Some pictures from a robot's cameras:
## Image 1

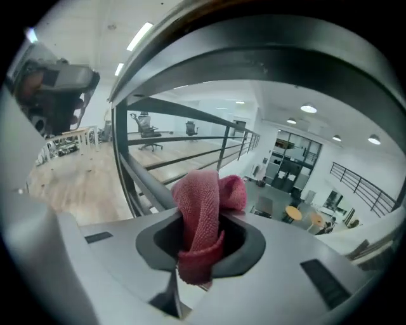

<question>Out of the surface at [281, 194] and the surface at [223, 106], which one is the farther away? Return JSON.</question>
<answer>{"value": "surface at [281, 194]"}</answer>
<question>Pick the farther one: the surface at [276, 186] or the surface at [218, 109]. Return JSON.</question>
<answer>{"value": "surface at [276, 186]"}</answer>
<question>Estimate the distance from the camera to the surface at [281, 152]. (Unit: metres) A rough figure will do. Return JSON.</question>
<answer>{"value_m": 6.4}</answer>
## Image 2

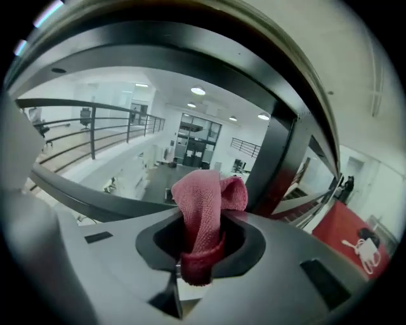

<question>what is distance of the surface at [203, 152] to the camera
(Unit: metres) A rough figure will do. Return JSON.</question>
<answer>{"value_m": 9.4}</answer>
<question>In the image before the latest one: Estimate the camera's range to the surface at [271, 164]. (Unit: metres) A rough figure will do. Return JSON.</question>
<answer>{"value_m": 7.0}</answer>
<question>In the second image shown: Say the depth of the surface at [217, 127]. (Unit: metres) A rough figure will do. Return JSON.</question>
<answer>{"value_m": 8.8}</answer>
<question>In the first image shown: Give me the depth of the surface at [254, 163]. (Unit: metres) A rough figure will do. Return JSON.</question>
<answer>{"value_m": 7.6}</answer>
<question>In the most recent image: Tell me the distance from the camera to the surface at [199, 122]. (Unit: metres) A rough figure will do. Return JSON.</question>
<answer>{"value_m": 8.3}</answer>
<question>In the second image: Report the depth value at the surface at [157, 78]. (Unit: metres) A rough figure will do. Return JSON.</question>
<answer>{"value_m": 2.7}</answer>
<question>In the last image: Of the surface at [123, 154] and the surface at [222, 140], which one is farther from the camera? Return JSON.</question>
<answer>{"value": "surface at [222, 140]"}</answer>
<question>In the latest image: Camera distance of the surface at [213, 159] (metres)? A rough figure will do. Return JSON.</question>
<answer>{"value_m": 9.5}</answer>
